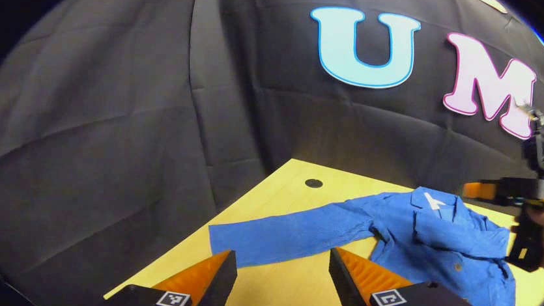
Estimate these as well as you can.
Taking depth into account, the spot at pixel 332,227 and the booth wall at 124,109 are 706 mm apart.
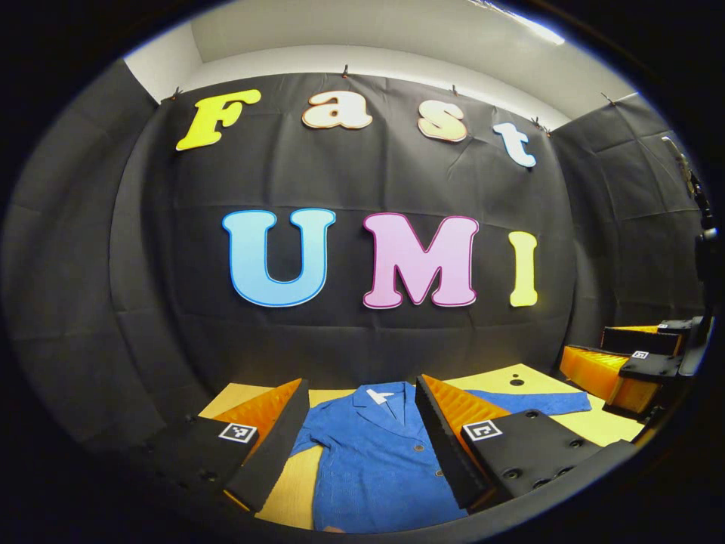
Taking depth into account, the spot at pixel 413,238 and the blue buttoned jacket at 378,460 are 673 mm apart.
